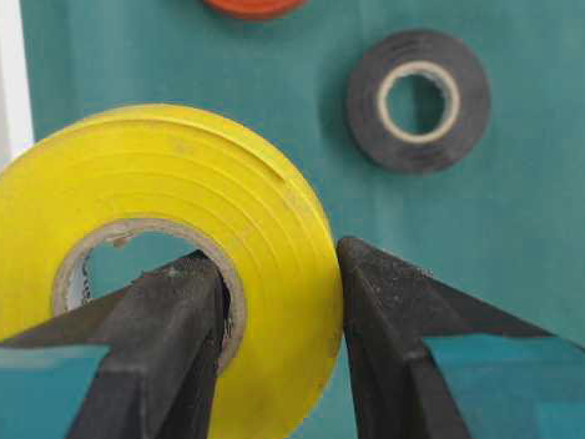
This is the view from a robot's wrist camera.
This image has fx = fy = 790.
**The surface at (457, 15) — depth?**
389 millimeters from the camera.

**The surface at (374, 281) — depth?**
132 millimeters from the camera.

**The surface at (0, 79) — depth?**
374 millimeters from the camera.

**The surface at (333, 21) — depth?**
387 millimeters from the camera.

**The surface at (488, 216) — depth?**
394 millimeters from the camera.

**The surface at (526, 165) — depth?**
393 millimeters from the camera.

